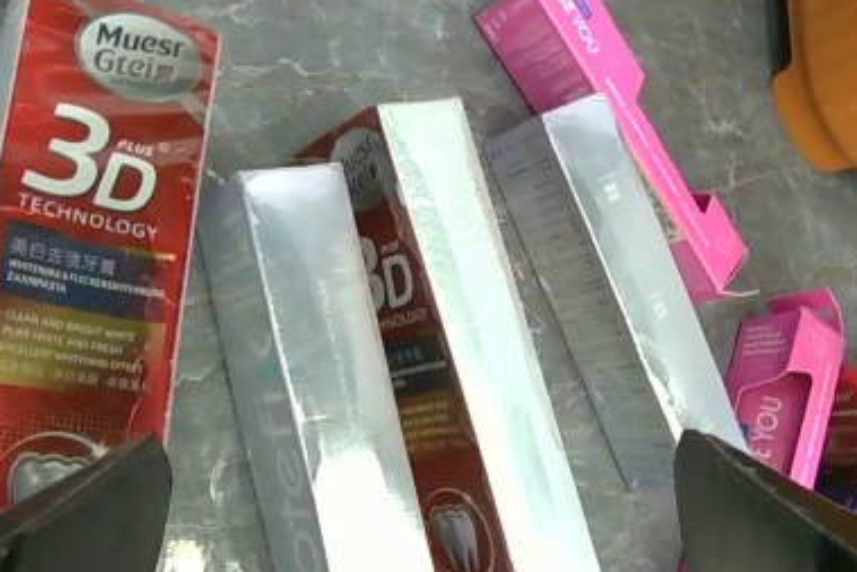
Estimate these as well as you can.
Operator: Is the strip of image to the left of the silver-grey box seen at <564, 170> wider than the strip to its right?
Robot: Yes.
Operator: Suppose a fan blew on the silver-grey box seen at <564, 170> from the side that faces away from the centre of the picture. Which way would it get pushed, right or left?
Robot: Left.
